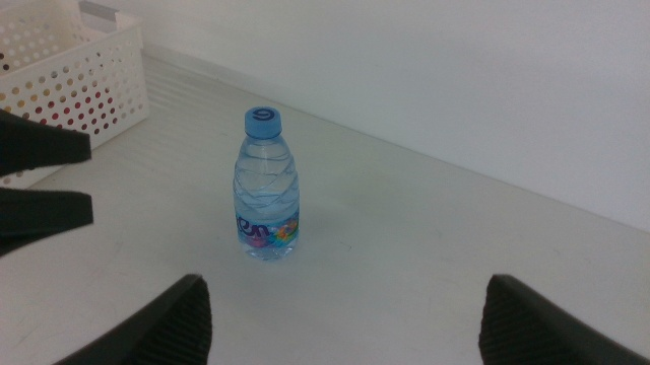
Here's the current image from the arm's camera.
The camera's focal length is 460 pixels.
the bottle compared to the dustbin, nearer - the bottle
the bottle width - 6.2 cm
